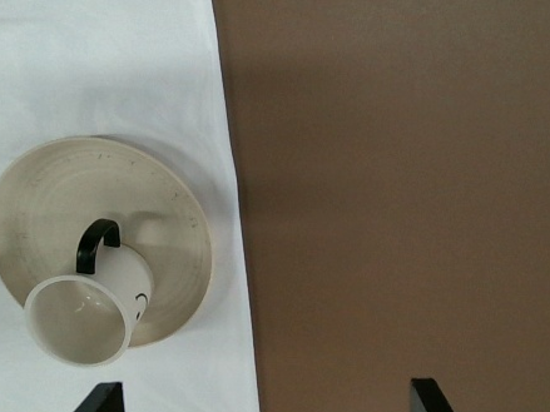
Prompt: Depth of the mug at (85, 313) from the viewer, in mm? No need to be exact. Leave out the unit.
Response: 514

Prompt: Depth reading at the plate at (45, 198), in mm? No need to be exact. Leave out the unit.
Response: 496

Prompt: Does point (157, 277) sit beyond the 290 mm mark from the camera? Yes or no?
Response: yes

Prompt: what depth is point (394, 14) at
Measure in mm. No need to be exact. Leave out the unit.
Response: 417

Prompt: Depth to point (186, 153), please. Measure in mm. No need to be exact. Leave out the unit.
Response: 472

Prompt: So how far away from us is point (345, 339) in this picture, in mm? No need to be exact. Leave out the unit.
Response: 521

Prompt: Find the distance between point (73, 198) and the camera. Measure in mm. No need to be exact. Leave out the unit.
Response: 494

Prompt: How far off is point (501, 278) from whoever took this picture, in mm? No need to be exact. Leave out the unit.
Response: 482

